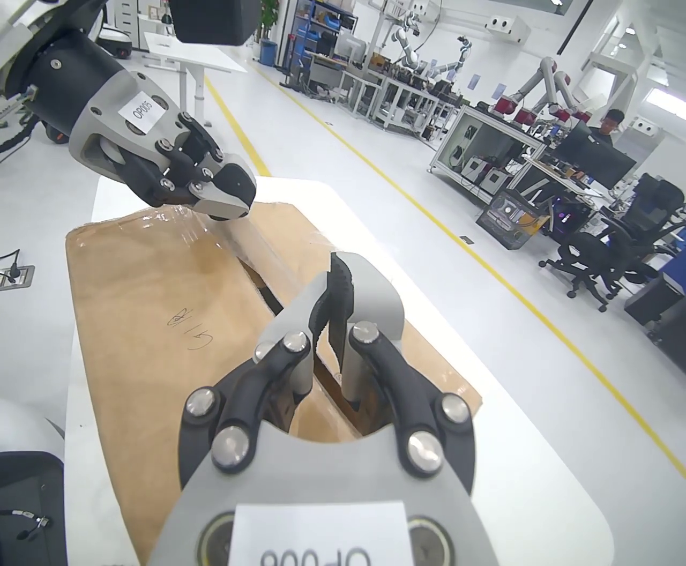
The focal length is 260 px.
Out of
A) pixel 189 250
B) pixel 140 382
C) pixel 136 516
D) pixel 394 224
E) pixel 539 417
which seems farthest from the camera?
pixel 394 224

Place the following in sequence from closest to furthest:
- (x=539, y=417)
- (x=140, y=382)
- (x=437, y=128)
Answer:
(x=140, y=382) < (x=539, y=417) < (x=437, y=128)

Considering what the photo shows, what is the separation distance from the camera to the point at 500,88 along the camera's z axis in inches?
172.18

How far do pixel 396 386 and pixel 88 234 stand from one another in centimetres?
28.2

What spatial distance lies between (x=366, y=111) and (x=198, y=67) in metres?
3.744

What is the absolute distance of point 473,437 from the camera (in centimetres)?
6.2

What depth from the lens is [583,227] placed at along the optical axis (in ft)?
9.358

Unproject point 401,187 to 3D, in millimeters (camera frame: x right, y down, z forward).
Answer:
(751, -946, 2708)

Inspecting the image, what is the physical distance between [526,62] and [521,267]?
4.388m

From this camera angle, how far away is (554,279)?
7.623ft

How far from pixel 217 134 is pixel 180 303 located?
8.544ft

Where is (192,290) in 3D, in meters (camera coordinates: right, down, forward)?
(-0.111, 0.011, 0.207)

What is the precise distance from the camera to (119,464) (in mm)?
126

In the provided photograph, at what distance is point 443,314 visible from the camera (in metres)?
1.514

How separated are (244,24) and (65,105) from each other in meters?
0.113

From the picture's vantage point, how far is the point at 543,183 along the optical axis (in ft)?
7.948

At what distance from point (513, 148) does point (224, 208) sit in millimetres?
3923

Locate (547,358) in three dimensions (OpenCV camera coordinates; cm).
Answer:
(136.3, 51.2, 151.5)

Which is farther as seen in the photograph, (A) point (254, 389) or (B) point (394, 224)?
(B) point (394, 224)

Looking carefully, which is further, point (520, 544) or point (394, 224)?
point (394, 224)

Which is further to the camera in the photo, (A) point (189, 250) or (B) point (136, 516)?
(A) point (189, 250)

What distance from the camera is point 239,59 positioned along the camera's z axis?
14.072 feet

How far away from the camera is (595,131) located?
235.8 centimetres
